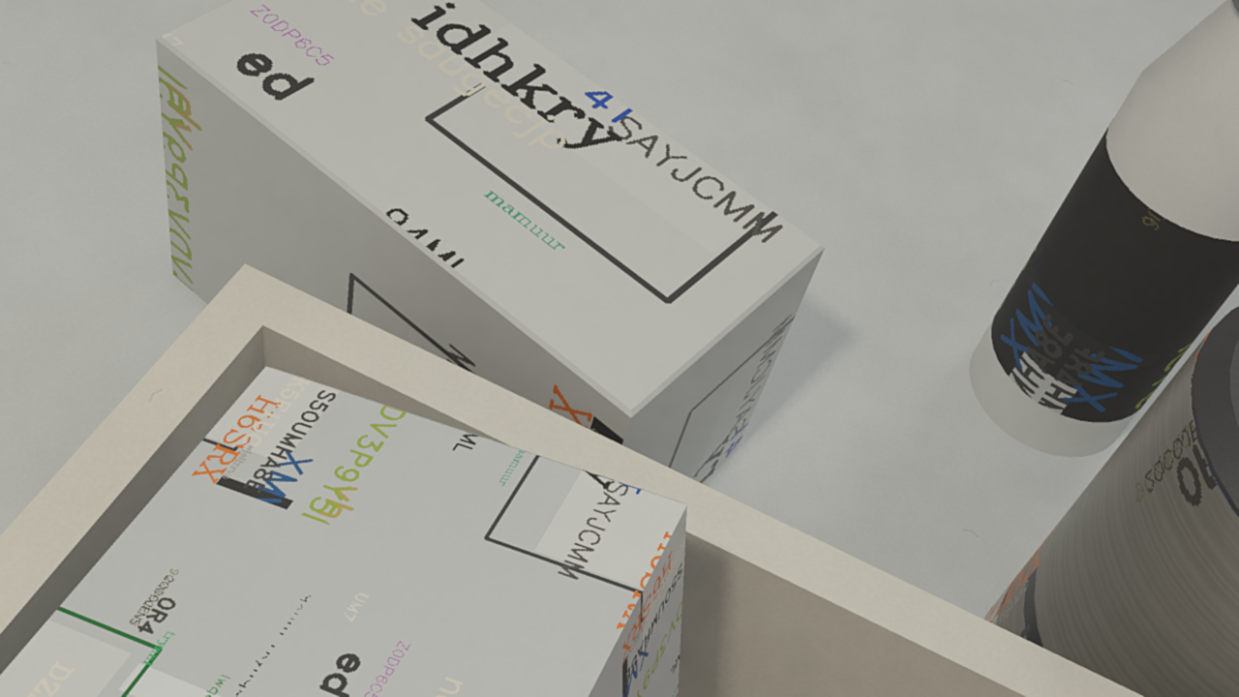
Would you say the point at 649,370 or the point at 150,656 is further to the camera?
the point at 649,370

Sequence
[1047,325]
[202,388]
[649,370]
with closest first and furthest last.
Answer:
[202,388], [649,370], [1047,325]

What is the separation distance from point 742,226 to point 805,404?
83 millimetres

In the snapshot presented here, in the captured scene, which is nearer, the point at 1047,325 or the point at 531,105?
the point at 531,105

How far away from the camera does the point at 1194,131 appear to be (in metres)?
0.292

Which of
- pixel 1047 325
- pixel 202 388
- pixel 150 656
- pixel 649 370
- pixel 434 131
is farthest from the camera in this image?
pixel 1047 325

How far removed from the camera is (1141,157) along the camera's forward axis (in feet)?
0.994

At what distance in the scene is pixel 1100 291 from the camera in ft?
1.066

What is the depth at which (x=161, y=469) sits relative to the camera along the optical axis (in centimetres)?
23.6

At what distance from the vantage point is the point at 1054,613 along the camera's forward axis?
27.5 cm

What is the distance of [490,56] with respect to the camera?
0.307m

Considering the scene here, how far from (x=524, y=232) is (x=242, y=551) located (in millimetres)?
102

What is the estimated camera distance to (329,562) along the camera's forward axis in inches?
7.58

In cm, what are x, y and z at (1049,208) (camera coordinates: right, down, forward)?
(12.4, -4.0, 42.3)

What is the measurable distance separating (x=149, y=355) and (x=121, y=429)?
105 millimetres

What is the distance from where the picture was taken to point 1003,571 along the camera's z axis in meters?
0.340

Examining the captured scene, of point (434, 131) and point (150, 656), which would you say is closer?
point (150, 656)

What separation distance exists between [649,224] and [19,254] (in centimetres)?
15.8

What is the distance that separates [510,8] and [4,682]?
29.4cm

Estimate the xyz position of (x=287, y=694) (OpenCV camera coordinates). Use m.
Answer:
(-0.040, 0.042, 0.178)

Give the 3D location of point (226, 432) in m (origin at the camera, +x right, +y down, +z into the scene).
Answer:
(-0.056, 0.012, 0.209)

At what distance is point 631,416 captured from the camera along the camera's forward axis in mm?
256

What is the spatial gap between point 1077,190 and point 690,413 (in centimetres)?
10.8
